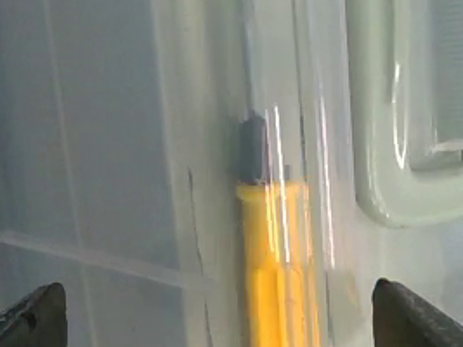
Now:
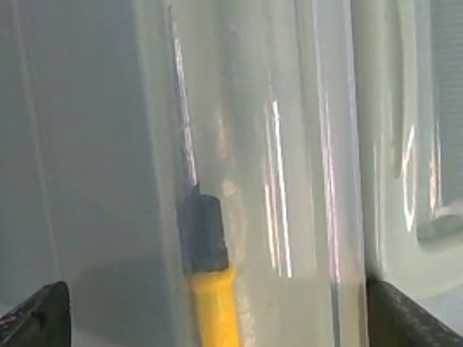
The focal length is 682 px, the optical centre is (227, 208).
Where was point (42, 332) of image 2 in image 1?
on the gripper
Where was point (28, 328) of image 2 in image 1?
on the gripper
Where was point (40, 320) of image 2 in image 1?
on the gripper
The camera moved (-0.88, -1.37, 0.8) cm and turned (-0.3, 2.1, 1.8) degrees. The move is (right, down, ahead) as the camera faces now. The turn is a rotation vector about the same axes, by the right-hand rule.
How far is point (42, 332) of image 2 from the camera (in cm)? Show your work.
Same point in image 1: it moves with the camera, so can't triangulate
Depth by eye ≈ 12.1 cm
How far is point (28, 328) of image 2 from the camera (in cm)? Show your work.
Same point in image 1: it moves with the camera, so can't triangulate
Depth by eye ≈ 11.5 cm
